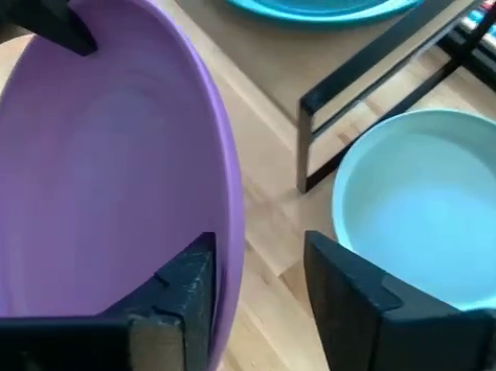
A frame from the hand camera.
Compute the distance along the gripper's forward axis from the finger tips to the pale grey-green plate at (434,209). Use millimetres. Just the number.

187

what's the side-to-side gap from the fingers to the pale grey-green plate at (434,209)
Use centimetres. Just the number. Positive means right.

17.5

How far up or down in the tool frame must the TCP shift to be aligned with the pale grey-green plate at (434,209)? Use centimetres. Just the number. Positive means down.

7.1

